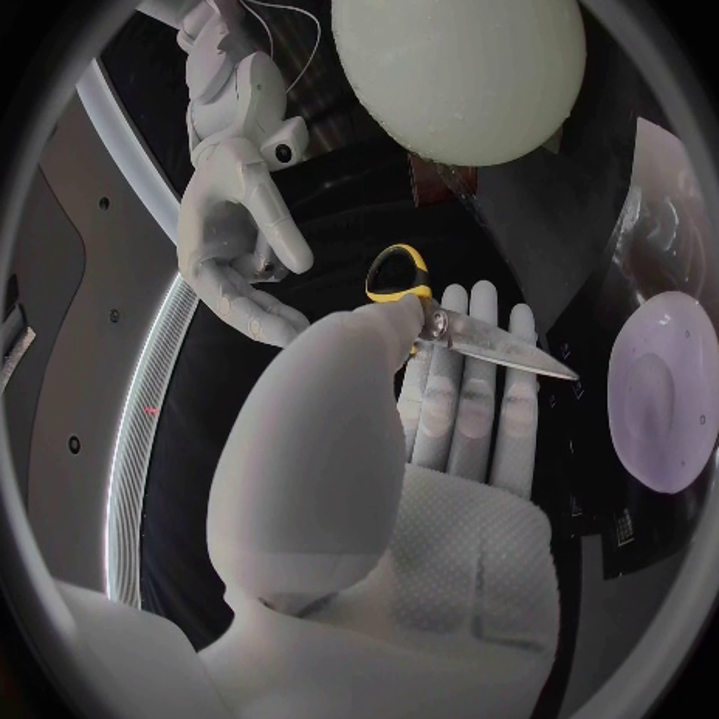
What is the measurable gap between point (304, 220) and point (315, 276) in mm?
444

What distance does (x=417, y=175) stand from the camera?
0.967ft

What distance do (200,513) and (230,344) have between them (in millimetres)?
602

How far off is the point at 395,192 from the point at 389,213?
0.409 feet

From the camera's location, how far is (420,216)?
0.75 metres

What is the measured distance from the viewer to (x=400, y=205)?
818 millimetres

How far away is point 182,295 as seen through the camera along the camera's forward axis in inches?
44.13

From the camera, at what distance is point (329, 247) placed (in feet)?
2.84

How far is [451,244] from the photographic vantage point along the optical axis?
643 millimetres

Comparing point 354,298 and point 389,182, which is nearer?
point 354,298

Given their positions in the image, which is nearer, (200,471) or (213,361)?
(200,471)

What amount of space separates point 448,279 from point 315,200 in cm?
93.0

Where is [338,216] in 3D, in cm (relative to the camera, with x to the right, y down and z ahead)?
(-10.6, -56.6, 94.7)

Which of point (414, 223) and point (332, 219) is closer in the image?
point (414, 223)

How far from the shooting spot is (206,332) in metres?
1.03

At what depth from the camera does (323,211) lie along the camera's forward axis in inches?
40.31

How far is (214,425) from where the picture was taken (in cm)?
73.1

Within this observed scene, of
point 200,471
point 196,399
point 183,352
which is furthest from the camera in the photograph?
point 183,352

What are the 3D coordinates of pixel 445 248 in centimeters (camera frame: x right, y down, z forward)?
(29.1, -30.3, 64.3)

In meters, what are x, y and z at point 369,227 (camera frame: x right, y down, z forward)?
(0.040, -0.449, 0.824)

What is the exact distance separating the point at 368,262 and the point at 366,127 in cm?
68.8

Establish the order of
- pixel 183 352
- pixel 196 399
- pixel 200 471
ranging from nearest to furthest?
pixel 200 471
pixel 196 399
pixel 183 352

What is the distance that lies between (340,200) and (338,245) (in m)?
0.34
